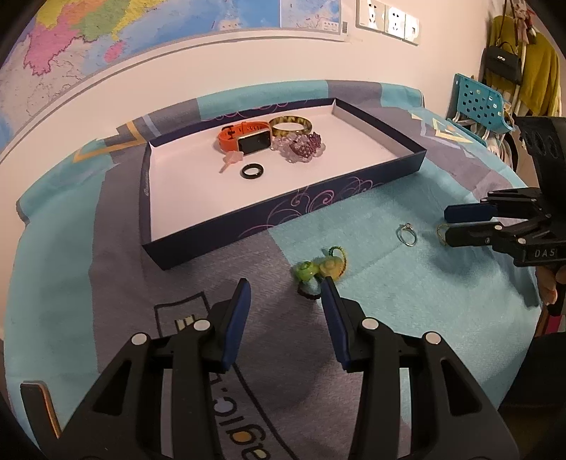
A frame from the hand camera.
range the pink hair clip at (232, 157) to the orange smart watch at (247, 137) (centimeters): 3
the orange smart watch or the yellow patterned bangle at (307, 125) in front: orange smart watch
